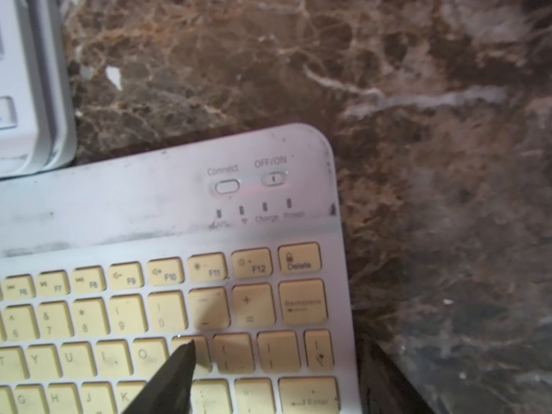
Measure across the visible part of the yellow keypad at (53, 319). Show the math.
Actual span ~ 1.4 cm
Edge pixels: (50, 302), (57, 338)
Span in pixels = sqrt((57 - 50)**2 + (338 - 302)**2) = 37 px
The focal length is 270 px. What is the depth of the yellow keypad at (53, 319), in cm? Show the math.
Depth = focal length * actual span / span in pixels = 270 * 1.4 / 37 = 10.2 cm
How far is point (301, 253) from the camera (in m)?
0.088
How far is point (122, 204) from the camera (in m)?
0.096
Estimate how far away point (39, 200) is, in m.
0.101
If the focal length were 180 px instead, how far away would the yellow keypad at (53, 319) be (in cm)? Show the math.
Depth = focal length * actual span / span in pixels = 180 * 1.4 / 37 = 6.8 cm
